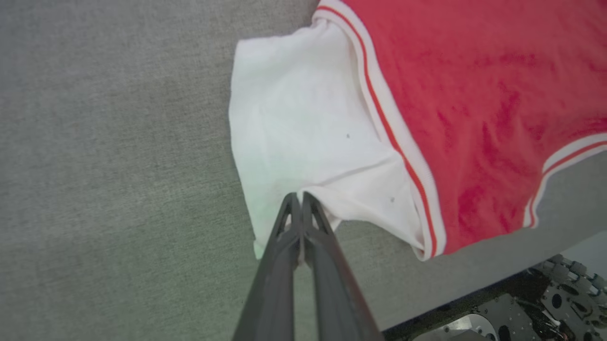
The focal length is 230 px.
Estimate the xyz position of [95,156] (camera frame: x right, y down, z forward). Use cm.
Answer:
(-10.2, -0.3, 11.2)

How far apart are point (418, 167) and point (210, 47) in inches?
5.16

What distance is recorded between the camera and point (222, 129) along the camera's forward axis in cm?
12.2

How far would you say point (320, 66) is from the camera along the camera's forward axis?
0.126 meters

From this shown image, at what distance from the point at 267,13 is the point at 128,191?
0.394ft

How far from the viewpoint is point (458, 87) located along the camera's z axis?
138mm

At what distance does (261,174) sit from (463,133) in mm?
119

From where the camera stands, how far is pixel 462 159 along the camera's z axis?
0.439ft

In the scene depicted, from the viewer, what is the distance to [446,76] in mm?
137

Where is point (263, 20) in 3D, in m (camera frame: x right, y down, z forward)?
(-0.021, -0.080, 0.130)

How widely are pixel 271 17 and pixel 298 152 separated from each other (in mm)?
79

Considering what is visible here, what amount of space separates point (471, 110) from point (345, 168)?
89mm

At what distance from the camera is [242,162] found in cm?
11.9

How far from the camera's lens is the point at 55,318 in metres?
0.106

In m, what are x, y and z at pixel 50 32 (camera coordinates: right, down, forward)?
(-0.138, -0.071, 0.119)

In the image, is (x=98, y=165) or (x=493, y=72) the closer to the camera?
(x=98, y=165)

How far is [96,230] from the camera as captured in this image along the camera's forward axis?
11.0 centimetres

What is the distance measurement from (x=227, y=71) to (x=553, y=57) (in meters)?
0.218

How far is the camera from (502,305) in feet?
1.201

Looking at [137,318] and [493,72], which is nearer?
[137,318]
